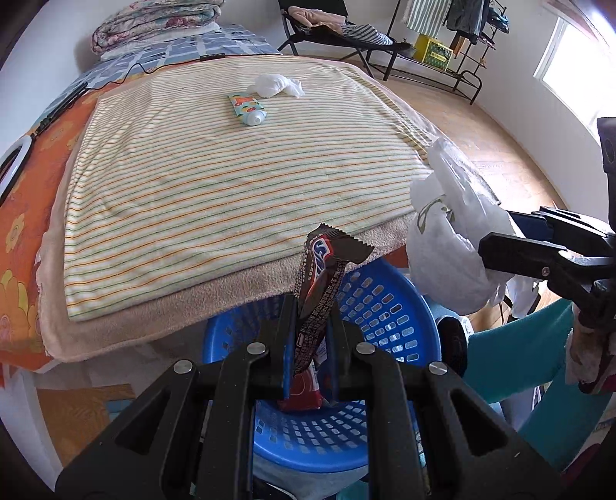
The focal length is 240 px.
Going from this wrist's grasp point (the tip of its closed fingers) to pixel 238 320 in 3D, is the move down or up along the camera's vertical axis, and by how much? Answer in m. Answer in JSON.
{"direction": "down", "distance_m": 0.059}

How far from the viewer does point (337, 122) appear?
0.308 metres

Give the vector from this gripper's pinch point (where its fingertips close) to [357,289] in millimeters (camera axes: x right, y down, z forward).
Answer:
(68, 30, 189)

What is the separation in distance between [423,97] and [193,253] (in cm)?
201.7

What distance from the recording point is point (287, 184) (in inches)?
8.89

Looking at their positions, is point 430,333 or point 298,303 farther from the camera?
point 430,333

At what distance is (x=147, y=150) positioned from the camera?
0.217 metres

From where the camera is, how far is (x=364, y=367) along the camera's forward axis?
71 millimetres

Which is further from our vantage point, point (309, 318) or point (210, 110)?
point (210, 110)

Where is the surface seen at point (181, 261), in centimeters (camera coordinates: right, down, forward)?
(-9.8, 1.5, 16.4)

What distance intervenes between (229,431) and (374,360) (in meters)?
0.051

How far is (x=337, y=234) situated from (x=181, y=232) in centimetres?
13.7

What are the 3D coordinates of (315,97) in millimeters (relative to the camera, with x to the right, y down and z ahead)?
(12, -239, 340)

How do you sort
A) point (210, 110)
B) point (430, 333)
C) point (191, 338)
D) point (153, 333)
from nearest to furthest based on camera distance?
point (153, 333), point (430, 333), point (210, 110), point (191, 338)

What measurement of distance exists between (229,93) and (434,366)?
1.324ft

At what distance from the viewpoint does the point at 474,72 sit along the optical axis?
5.601ft

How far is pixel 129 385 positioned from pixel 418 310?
0.527 meters

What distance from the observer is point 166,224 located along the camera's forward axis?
17.9cm

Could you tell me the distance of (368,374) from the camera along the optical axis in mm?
68

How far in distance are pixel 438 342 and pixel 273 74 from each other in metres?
0.429

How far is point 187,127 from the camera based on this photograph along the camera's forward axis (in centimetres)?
24.7

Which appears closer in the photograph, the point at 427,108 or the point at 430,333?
the point at 430,333

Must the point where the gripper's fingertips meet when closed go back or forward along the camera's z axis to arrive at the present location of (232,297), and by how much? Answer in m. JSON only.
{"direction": "forward", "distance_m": 0.034}

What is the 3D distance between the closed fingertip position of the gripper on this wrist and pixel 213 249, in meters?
0.092

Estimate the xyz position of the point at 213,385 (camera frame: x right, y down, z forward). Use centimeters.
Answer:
(-3.1, 4.7, 6.3)

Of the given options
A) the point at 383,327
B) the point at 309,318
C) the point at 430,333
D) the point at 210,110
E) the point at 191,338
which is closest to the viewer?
the point at 309,318

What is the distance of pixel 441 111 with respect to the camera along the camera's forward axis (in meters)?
1.405
